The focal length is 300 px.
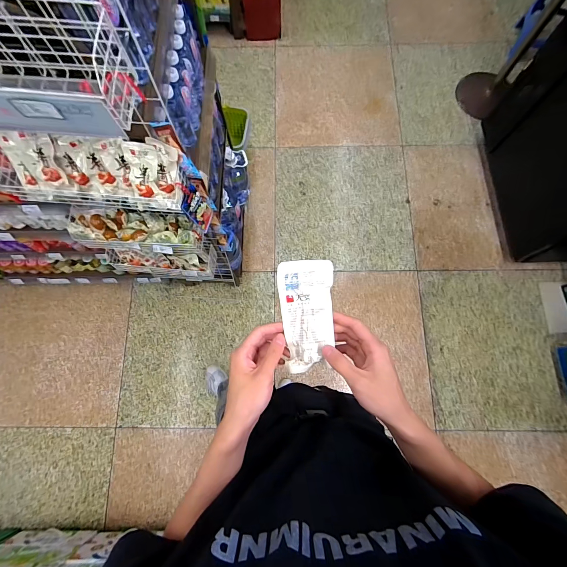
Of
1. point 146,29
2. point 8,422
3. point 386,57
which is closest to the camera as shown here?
point 146,29

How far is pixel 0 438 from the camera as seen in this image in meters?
1.385

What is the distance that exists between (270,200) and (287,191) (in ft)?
0.380

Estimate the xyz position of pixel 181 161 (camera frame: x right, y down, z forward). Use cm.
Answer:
(-22.0, -25.9, 65.4)

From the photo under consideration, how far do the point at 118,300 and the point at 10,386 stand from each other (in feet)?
2.213

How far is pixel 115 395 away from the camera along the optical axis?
4.861ft

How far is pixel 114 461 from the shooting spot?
1386 mm

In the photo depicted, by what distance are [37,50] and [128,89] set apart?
0.150 metres

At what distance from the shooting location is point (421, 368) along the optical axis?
1579mm

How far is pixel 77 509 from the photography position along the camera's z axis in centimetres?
130.9

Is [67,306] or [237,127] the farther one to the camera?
[237,127]

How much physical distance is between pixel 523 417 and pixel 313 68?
2392mm

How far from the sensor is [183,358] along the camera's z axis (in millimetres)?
1557

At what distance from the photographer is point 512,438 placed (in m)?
1.489

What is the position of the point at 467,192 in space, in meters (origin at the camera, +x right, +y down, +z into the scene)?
(1.086, -0.528, 1.856)

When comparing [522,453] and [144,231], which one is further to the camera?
[522,453]

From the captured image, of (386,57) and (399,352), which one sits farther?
(386,57)

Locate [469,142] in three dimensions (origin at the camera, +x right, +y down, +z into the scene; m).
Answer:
(1.133, -0.857, 1.940)

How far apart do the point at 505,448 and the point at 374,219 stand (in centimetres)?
135.7

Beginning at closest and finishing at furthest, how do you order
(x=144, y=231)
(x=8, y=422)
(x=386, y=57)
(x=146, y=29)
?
(x=146, y=29) → (x=144, y=231) → (x=8, y=422) → (x=386, y=57)

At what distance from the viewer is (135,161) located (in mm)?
659

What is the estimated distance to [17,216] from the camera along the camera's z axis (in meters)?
1.079

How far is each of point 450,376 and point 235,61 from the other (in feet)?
7.769
